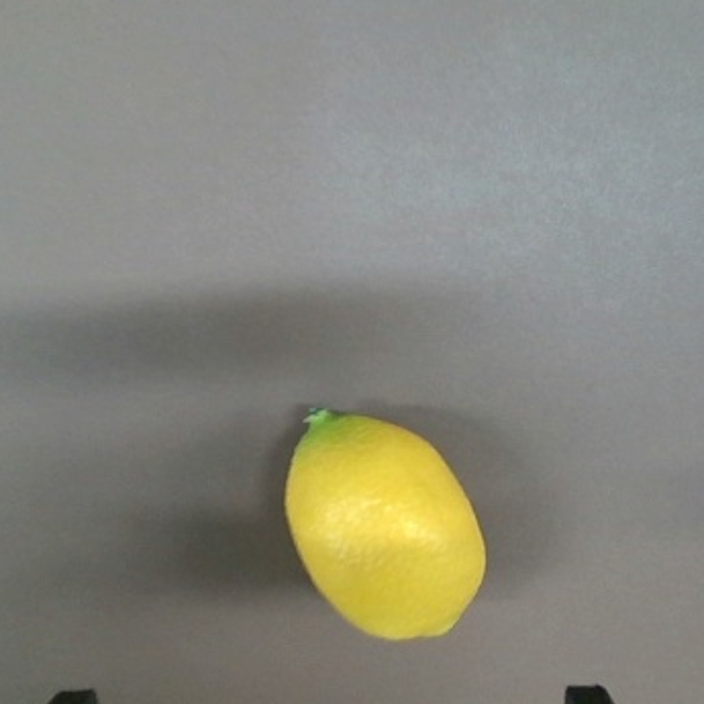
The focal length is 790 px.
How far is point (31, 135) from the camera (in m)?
0.30
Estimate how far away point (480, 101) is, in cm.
29.4
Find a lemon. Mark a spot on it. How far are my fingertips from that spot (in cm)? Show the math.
Where the fingertips would meet: at (334, 698), depth ≈ 16.4 cm
Lemon: at (378, 511), depth ≈ 27.2 cm
Forward = object depth - fingertip depth = 27.2 - 16.4 = 10.8 cm
Right of the fingertips ≈ 0.8 cm
Down from the fingertips ≈ -2.5 cm
Straight-line distance = √(forward² + right² + down²) = √(10.8² + 0.8² + (-2.5)²) = 11.1 cm
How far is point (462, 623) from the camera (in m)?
0.33
